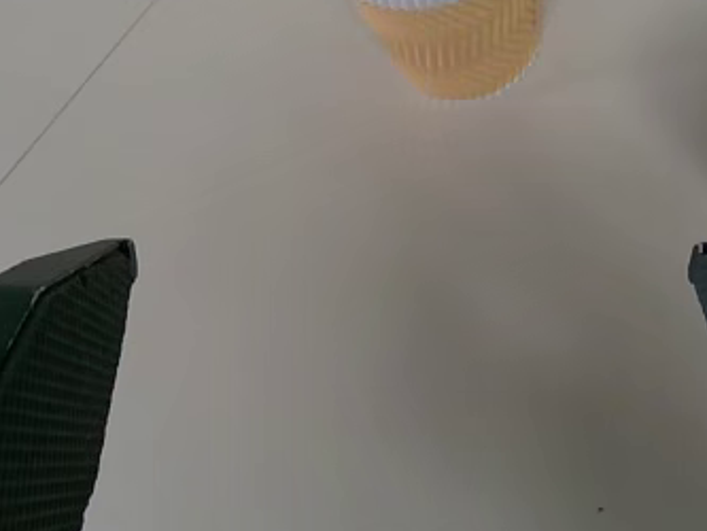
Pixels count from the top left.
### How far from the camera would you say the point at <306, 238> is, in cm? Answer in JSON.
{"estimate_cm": 30.6}

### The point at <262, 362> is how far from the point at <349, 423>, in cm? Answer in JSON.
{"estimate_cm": 3.9}

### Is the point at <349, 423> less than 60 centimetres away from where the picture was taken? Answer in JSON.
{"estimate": true}

